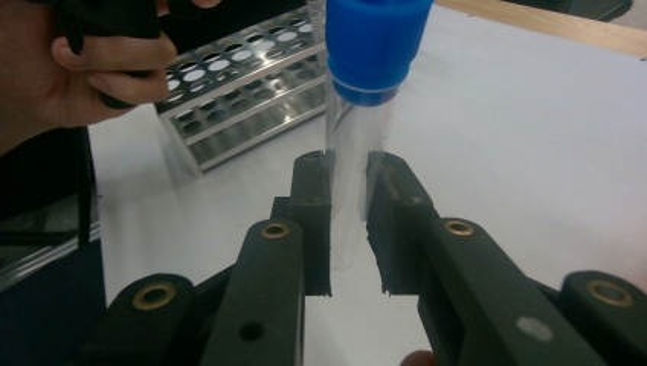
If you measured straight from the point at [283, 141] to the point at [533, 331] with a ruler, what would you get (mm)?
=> The distance is about 290 mm.
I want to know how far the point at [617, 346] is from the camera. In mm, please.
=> 50 mm from the camera.
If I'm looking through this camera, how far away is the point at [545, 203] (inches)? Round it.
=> It's 9 in away.
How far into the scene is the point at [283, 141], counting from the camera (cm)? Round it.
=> It's 32 cm away.
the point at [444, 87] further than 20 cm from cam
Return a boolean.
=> true
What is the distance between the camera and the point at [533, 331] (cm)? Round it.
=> The camera is 5 cm from the point at [533, 331].
